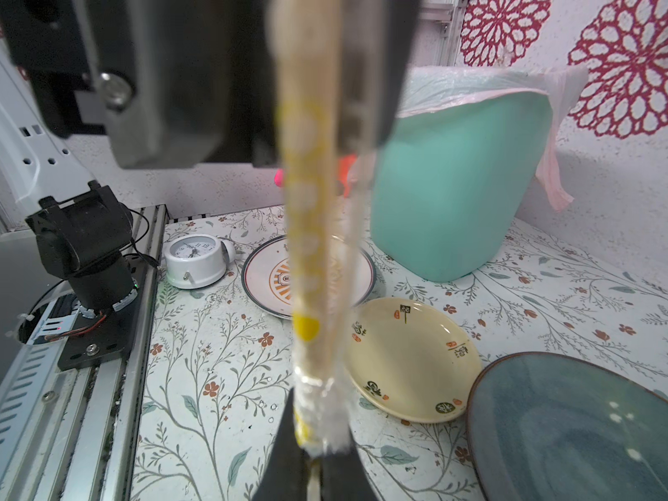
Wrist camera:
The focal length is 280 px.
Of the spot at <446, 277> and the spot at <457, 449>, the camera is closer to the spot at <457, 449>.
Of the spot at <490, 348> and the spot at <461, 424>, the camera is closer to the spot at <461, 424>.
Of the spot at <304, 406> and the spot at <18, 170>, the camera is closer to the spot at <304, 406>.
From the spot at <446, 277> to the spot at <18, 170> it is 52.4 cm.
